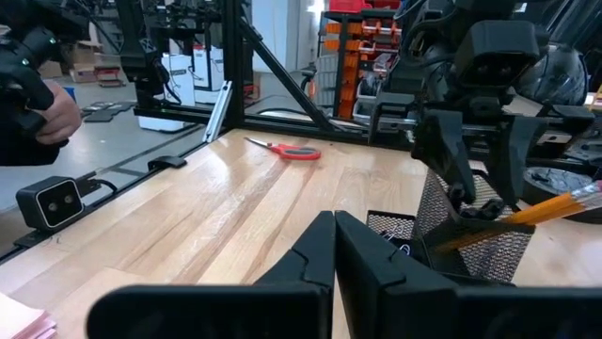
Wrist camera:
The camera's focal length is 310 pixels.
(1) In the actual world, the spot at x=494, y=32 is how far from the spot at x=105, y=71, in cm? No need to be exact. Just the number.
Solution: 544
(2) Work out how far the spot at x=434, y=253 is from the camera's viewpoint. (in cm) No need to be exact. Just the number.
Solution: 27
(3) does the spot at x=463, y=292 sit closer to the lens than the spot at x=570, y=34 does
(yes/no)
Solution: Yes
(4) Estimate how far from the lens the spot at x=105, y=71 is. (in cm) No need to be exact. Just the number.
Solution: 450
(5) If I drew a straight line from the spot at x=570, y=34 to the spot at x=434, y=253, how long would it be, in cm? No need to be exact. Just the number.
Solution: 33
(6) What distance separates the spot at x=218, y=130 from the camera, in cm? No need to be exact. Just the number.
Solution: 64
